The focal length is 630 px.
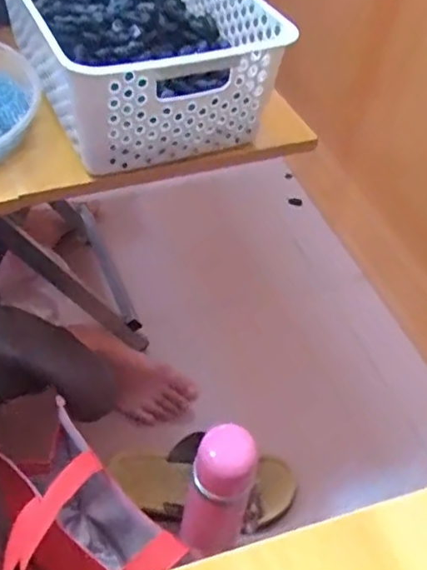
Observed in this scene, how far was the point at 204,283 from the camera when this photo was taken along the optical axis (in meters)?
1.394

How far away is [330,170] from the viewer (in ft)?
3.957

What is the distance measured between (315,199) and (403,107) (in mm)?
356

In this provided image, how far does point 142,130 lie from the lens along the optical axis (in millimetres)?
504

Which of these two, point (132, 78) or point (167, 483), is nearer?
point (132, 78)

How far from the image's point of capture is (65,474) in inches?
21.45

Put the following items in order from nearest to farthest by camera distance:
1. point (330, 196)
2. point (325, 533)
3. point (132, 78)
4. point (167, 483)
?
point (325, 533) < point (132, 78) < point (167, 483) < point (330, 196)

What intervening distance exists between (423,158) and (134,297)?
2.187 ft

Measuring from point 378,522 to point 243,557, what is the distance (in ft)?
0.262

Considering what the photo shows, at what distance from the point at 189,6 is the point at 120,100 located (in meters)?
0.213

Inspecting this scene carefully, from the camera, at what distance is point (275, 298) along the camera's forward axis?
4.618ft

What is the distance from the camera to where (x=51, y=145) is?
58.4 cm

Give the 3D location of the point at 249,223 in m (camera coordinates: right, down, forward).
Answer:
(0.077, -0.133, 1.356)

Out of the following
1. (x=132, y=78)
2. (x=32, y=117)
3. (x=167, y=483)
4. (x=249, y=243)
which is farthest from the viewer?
(x=249, y=243)

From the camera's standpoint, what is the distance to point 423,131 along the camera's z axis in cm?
91.4

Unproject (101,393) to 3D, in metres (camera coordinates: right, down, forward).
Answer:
(-0.140, 0.136, 0.790)

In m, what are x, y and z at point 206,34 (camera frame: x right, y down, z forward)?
(-0.007, -0.246, 0.605)

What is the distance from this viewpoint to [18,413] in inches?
27.97

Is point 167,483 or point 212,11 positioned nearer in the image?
point 212,11

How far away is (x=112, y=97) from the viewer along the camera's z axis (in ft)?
1.533

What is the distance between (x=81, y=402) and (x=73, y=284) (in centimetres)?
18.0

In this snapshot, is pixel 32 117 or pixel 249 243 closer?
pixel 32 117

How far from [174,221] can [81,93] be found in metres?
0.859
